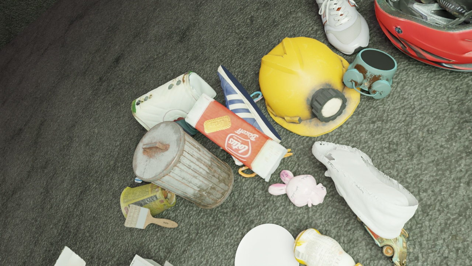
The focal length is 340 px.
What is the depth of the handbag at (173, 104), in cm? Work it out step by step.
Edges: (137, 120), (207, 83)
Real size parallel to the image plane ≈ 21.6 cm
Apparent size = sqrt((207 - 137)^2 + (120 - 83)^2) = 79 px
Depth = focal length * real size / apparent size = 340 * 21.6 / 79 = 93.0 cm
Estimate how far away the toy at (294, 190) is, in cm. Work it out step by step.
Edges: (280, 173), (325, 195)
Real size parallel to the image plane ≈ 9.8 cm
Apparent size = sqrt((325 - 280)^2 + (195 - 173)^2) = 50 px
Depth = focal length * real size / apparent size = 340 * 9.8 / 50 = 66.6 cm
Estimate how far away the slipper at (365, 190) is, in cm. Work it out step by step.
Edges: (313, 144), (405, 224)
Real size parallel to the image plane ≈ 20.1 cm
Apparent size = sqrt((405 - 313)^2 + (224 - 144)^2) = 122 px
Depth = focal length * real size / apparent size = 340 * 20.1 / 122 = 56.0 cm
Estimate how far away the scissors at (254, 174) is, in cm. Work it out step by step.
Edges: (239, 174), (293, 154)
Real size parallel to the image plane ≈ 12.3 cm
Apparent size = sqrt((293 - 239)^2 + (174 - 154)^2) = 58 px
Depth = focal length * real size / apparent size = 340 * 12.3 / 58 = 72.1 cm
